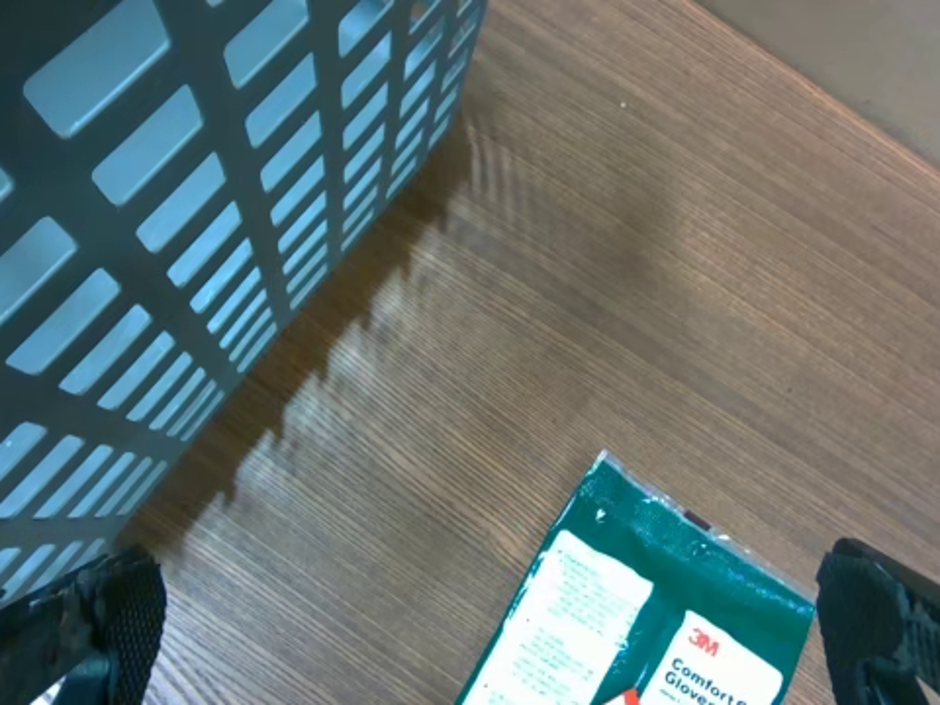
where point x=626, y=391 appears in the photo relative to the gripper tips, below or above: above
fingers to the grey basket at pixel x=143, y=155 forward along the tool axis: 6 cm
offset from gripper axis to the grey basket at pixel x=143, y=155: left 7 cm; up 5 cm
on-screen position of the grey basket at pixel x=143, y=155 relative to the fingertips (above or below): above
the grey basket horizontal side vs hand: left
